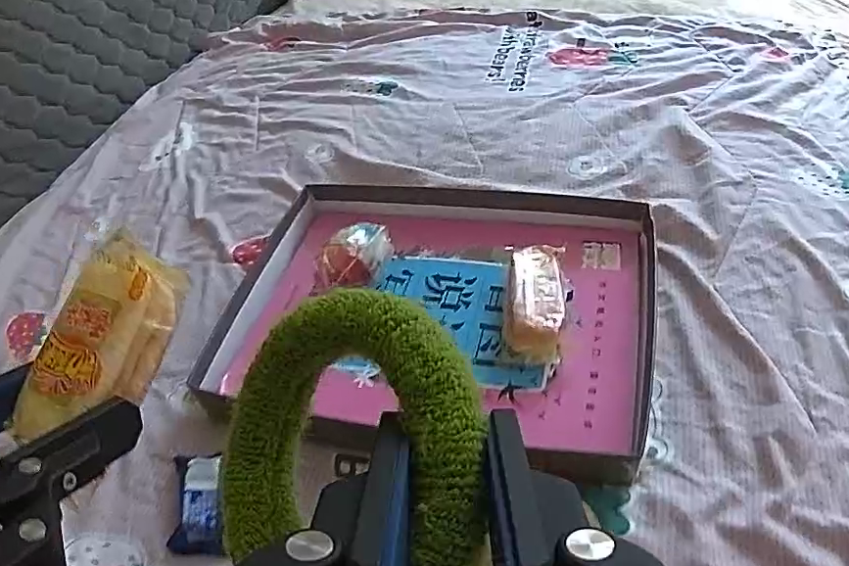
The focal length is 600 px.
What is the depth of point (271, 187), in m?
0.593
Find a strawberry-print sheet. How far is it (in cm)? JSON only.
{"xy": [752, 178], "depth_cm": 51.1}
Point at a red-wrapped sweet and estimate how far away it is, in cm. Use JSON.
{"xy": [351, 257], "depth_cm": 43.8}
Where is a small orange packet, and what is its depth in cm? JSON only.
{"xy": [537, 301], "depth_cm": 41.0}
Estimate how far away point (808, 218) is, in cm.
46.8
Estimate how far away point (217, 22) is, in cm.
104.6
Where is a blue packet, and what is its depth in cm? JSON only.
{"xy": [199, 501], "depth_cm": 33.3}
